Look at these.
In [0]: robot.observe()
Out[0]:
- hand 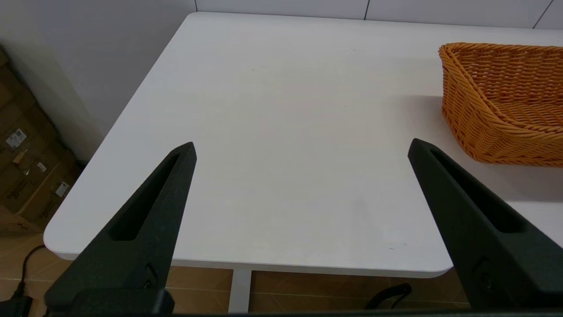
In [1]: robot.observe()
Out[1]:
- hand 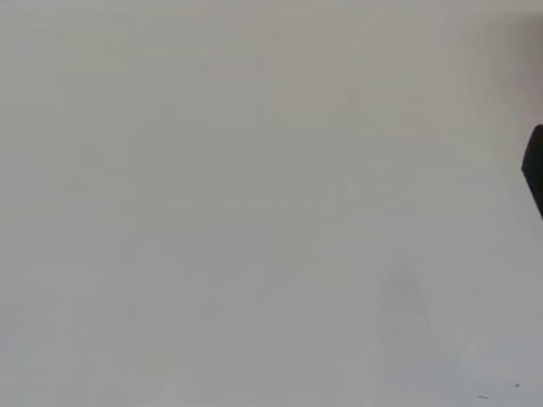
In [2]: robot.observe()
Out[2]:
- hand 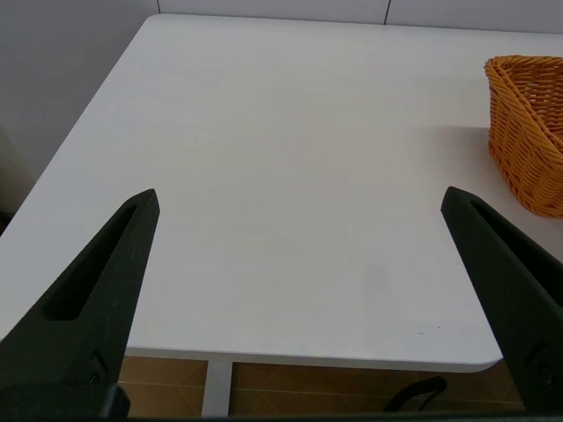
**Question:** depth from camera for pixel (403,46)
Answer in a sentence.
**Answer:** The depth of pixel (403,46) is 63.1 cm.

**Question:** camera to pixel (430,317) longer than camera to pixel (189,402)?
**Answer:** no

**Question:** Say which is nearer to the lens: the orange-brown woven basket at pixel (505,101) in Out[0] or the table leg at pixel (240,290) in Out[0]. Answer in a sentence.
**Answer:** For the orange-brown woven basket at pixel (505,101) in Out[0] versus the table leg at pixel (240,290) in Out[0], closer to the camera is the orange-brown woven basket.

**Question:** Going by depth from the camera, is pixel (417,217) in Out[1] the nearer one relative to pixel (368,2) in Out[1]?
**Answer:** yes

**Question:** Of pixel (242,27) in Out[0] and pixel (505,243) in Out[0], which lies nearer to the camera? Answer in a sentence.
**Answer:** Depth-wise, of pixel (242,27) in Out[0] and pixel (505,243) in Out[0], the nearer is pixel (505,243) in Out[0].

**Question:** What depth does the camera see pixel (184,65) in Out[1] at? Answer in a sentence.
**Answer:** Pixel (184,65) in Out[1] has a depth from the camera of 41.9 cm.

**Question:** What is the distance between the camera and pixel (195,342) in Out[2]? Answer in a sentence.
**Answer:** Pixel (195,342) in Out[2] lies at roughly 27.2 cm from the camera.

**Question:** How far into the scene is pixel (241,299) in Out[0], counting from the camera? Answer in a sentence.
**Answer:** The camera is separated from pixel (241,299) in Out[0] by 84.8 cm.

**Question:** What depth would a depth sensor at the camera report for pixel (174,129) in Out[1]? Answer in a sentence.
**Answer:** Pixel (174,129) in Out[1] appears at a camera distance of 38.1 cm.

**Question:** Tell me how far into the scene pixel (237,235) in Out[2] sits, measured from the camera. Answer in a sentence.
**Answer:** The camera sees pixel (237,235) in Out[2] at a depth of 34.3 cm.

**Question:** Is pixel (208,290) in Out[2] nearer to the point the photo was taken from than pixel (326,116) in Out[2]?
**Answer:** yes

